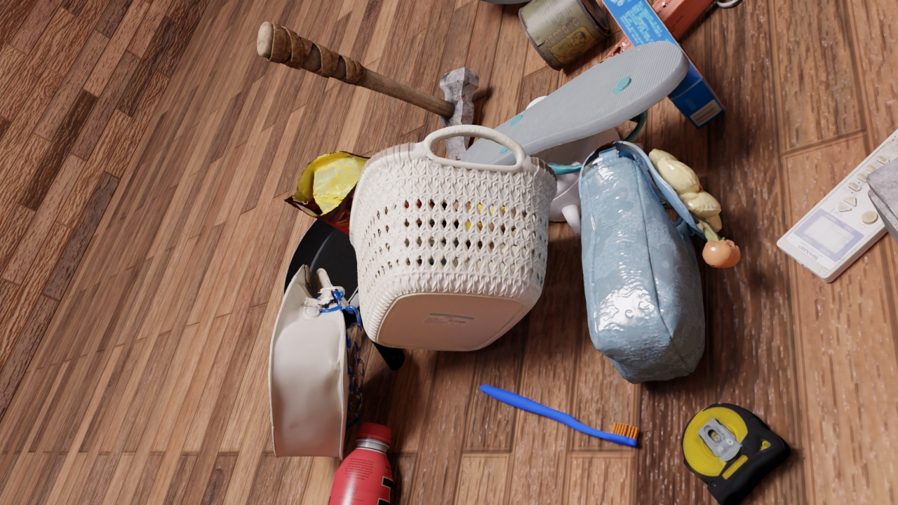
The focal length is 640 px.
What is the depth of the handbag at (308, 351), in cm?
71.9
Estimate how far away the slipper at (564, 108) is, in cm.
60.9
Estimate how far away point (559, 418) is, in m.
0.57
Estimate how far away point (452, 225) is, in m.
0.55
